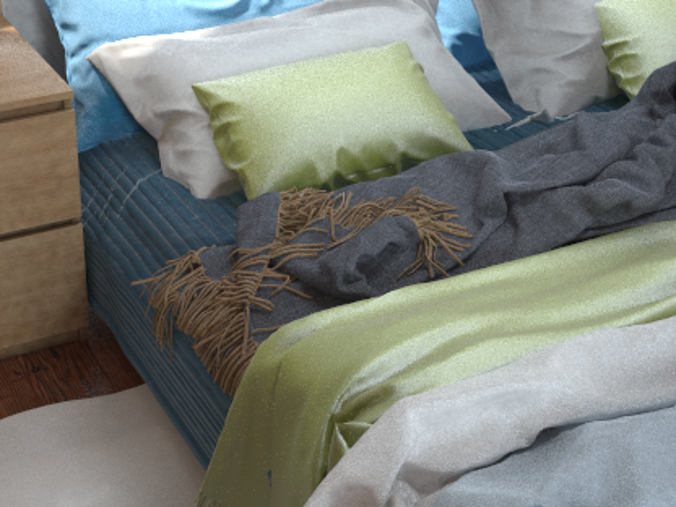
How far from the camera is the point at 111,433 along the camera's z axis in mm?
2577

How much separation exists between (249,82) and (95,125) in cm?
39

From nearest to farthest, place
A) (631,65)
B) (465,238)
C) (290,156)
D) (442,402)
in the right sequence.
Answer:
(442,402) < (465,238) < (290,156) < (631,65)

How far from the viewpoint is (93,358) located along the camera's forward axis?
9.25ft

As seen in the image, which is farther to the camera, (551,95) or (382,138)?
(551,95)

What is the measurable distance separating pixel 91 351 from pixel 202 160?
0.42 m

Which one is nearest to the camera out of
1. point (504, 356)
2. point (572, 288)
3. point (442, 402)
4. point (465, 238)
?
point (442, 402)

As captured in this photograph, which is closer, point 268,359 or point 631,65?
point 268,359

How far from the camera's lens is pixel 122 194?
2.82 meters

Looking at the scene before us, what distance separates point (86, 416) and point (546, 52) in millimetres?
1229

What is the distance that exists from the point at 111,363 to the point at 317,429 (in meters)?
0.88

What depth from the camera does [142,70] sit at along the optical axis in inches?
113

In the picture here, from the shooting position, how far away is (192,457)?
8.22 ft

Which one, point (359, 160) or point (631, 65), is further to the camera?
point (631, 65)

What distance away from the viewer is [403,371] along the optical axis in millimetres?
2036

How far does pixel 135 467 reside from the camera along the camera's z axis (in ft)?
8.14

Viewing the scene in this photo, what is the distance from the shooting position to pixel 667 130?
2.55 m

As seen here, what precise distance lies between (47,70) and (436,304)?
39.1 inches

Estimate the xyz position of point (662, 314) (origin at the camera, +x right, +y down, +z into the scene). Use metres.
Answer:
(0.47, 0.08, 2.16)

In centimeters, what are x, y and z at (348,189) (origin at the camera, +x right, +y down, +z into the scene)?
(2, -11, 257)

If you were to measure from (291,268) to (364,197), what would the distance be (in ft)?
0.80

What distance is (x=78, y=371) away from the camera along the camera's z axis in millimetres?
2780

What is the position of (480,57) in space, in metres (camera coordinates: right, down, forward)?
(0.33, -0.45, 3.33)
